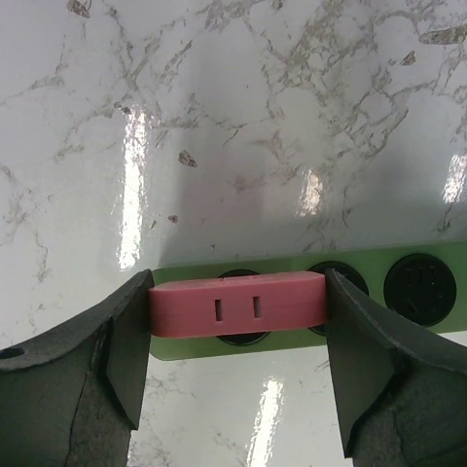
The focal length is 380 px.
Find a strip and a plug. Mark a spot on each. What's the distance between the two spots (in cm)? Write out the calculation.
Strip: at (435, 293), depth ≈ 18.8 cm
Plug: at (238, 305), depth ≈ 13.0 cm
Difference across the image ≈ 9.6 cm
Depth difference = 18.8 − 13.0 = 5.8 cm
Total distance = √(difference across the image² + depth difference²) = √(9.6² + 5.8²) = 11.2 cm
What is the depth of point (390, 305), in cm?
18.8
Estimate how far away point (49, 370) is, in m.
0.064
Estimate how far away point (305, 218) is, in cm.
21.9
